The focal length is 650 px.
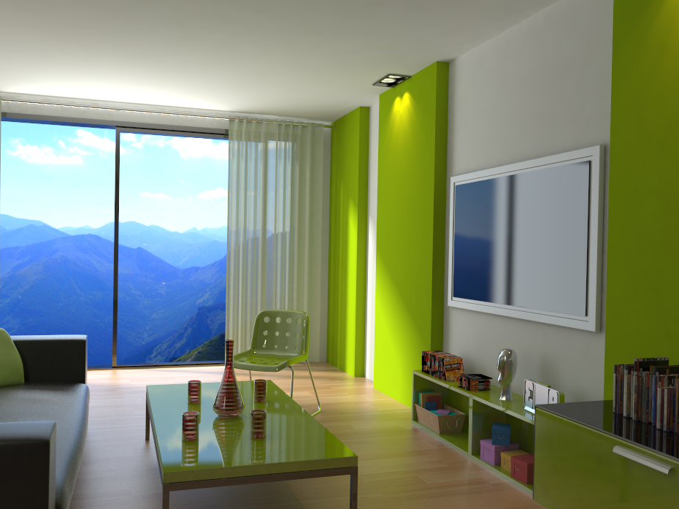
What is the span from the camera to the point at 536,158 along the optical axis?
12.5 ft

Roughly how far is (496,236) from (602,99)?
3.67 ft

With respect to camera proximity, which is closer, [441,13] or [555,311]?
[555,311]

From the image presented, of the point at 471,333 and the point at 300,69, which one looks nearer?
the point at 471,333

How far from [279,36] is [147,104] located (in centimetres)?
252

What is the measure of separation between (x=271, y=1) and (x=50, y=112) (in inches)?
137

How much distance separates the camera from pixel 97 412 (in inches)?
186

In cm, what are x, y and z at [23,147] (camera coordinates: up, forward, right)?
(193, 1158, -568)

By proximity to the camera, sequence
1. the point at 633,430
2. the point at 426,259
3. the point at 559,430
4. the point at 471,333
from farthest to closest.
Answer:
the point at 426,259 > the point at 471,333 > the point at 559,430 > the point at 633,430

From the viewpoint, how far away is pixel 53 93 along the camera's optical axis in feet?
19.6

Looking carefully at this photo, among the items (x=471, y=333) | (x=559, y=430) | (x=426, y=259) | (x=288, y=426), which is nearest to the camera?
(x=559, y=430)

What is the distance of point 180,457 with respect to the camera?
2.68m

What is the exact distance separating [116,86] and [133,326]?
7586mm

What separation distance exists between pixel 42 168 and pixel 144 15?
887cm

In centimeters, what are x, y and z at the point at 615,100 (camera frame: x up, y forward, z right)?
(72, 306, 129)

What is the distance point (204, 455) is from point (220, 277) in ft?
33.5

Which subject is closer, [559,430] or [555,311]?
[559,430]

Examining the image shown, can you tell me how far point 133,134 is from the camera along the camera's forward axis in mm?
12381

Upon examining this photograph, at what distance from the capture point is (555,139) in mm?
3637

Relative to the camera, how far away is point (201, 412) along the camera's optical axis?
11.2 feet

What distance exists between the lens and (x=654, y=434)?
2344mm

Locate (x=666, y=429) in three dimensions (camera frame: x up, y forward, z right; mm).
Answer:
(-642, 2386, 1199)

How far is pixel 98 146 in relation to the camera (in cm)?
1214
